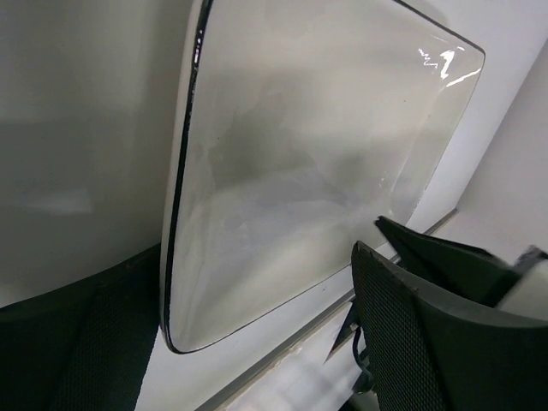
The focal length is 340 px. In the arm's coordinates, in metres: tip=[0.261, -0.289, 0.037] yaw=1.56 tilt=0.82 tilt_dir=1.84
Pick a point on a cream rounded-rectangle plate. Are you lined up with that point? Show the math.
Cream rounded-rectangle plate: pixel (322, 107)
Spot straight below the gripper: (232, 225)
Offset right in the picture ~ 0.062 m
Offset up in the picture ~ 0.041 m
Picture right, in the arm's axes = (cos(yaw), sin(yaw)) = (cos(1.56), sin(1.56)) = (0.011, 1.000)
Picture up, in the arm's axes = (-sin(yaw), cos(yaw)) = (-1.000, 0.011)
Move = offset right * picture right + offset up * picture up = 0.062 * (0.011, 1.000) + 0.041 * (-1.000, 0.011) = (-0.040, 0.062) m
Goal = tip + move = (0.261, -0.289) + (-0.040, 0.062) = (0.221, -0.227) m
Length of the move = sqrt((-0.040)**2 + 0.062**2) = 0.074 m
Lined up (within 0.02 m)? 0.074 >= 0.02, so no
